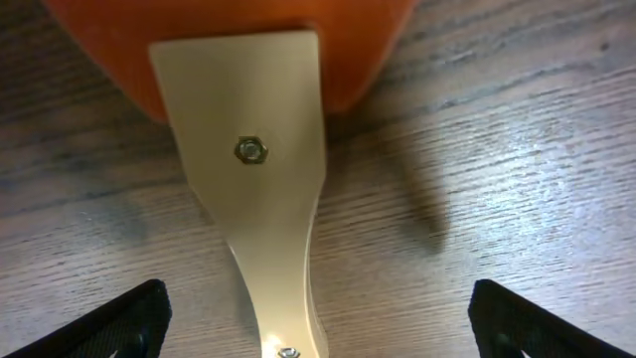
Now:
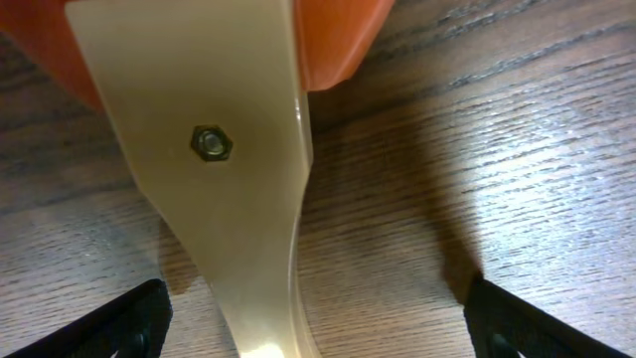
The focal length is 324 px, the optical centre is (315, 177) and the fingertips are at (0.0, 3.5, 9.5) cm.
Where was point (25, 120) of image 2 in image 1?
[89, 127]
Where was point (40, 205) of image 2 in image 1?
[93, 197]
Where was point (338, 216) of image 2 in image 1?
[344, 211]
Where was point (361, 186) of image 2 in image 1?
[364, 186]
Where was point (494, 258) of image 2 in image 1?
[475, 249]
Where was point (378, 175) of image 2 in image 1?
[378, 177]
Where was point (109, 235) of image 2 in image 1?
[148, 224]
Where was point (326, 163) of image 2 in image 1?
[335, 166]
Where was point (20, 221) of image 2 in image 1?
[74, 210]
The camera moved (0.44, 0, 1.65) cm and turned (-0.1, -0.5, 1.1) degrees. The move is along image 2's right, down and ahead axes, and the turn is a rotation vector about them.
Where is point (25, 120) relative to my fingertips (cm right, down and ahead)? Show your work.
In image 1: (89, 127)
Lens distortion: small
With the camera's turn undone = (89, 127) rotated by (0.1, 0.5, -1.1) degrees = (92, 131)
Disparity in x = 92 - 25 = 67 px
Pixels from centre = 92 - 315 = -223 px
Depth = (focal length * move right - pixels from centre * move ahead) / disparity = (324 * 0.44 - (-223) * 1.65) / 67 = (142.56 - (-367.95)) / 67 = 510.51 / 67 = 7.6 cm
Right of the camera = (x - centre x) * depth / focal length = (25 - 315) * 7.6 / 324 = -6.8 cm
Down from the camera = (y - centre y) * depth / focal length = (120 - 177) * 7.6 / 324 = -1.3 cm
Offset = (right, down, depth) - fingertips = (-6.8, -1.3, 7.6) - (0.0, 3.5, 9.5) = (-6.8, -4.8, -1.9) cm
Between the fingers? no
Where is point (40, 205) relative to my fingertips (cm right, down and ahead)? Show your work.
In image 1: (93, 197)
Lens distortion: small
With the camera's turn undone = (93, 197) rotated by (0.1, 0.5, -1.1) degrees = (98, 201)
Disparity in x = 98 - 40 = 58 px
Pixels from centre = 98 - 315 = -217 px
Depth = (focal length * move right - pixels from centre * move ahead) / disparity = (324 * 0.44 - (-217) * 1.65) / 58 = (142.56 - (-358.05)) / 58 = 500.61 / 58 = 8.6 cm
Right of the camera = (x - centre x) * depth / focal length = (40 - 315) * 8.6 / 324 = -7.3 cm
Down from the camera = (y - centre y) * depth / focal length = (205 - 177) * 8.6 / 324 = 0.7 cm
Offset = (right, down, depth) - fingertips = (-7.3, 0.7, 8.6) - (0.0, 3.5, 9.5) = (-7.3, -2.8, -0.9) cm
Between the fingers? no
